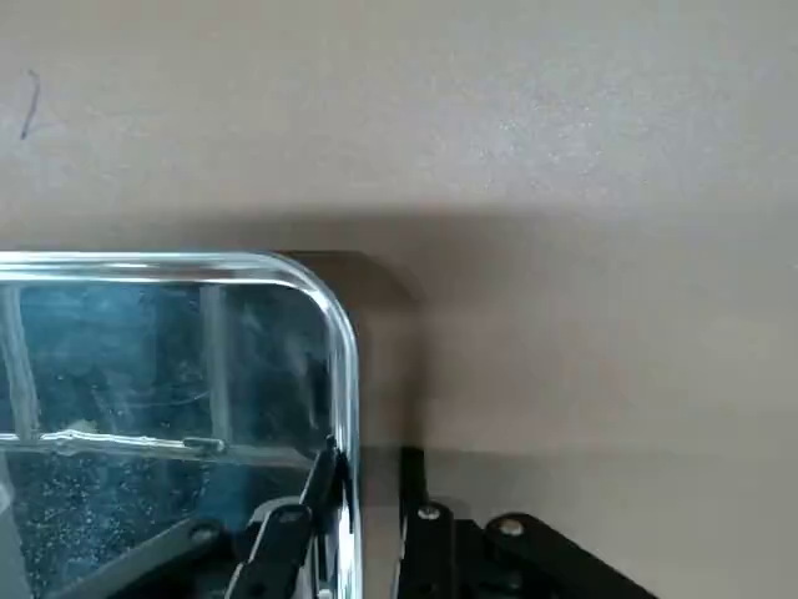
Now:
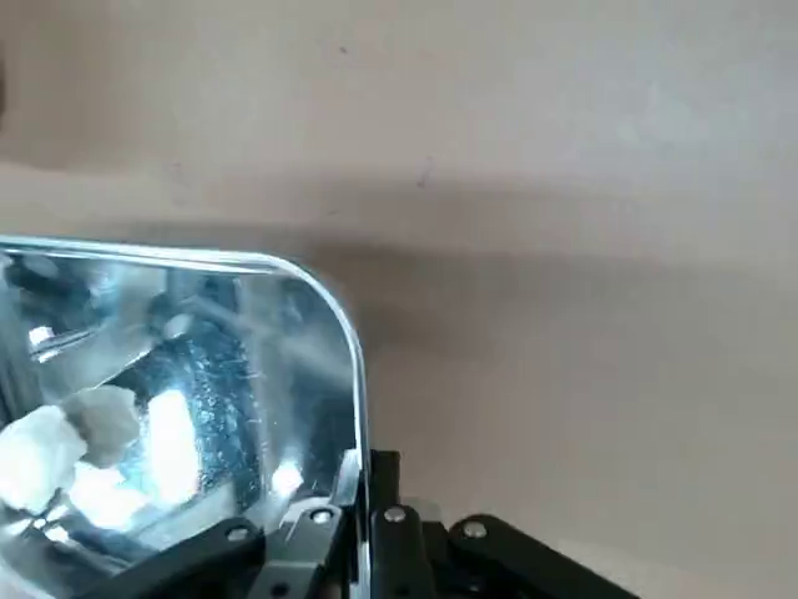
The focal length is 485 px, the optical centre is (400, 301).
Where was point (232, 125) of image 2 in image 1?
out of view
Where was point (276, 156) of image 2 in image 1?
out of view
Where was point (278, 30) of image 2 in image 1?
out of view
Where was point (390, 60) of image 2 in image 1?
out of view
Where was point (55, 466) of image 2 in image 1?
out of view
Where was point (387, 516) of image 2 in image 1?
on the gripper
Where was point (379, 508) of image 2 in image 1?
on the gripper
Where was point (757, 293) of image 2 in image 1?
[747, 287]
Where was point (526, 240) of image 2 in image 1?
[250, 222]
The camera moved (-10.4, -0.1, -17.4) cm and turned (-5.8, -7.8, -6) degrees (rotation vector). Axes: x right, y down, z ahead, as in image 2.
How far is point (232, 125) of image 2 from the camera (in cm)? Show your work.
Same point in image 1: out of view, so can't triangulate
Depth by eye ~ 34.9 cm
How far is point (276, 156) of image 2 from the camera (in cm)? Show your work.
Same point in image 1: out of view, so can't triangulate
Depth by eye ~ 34.7 cm
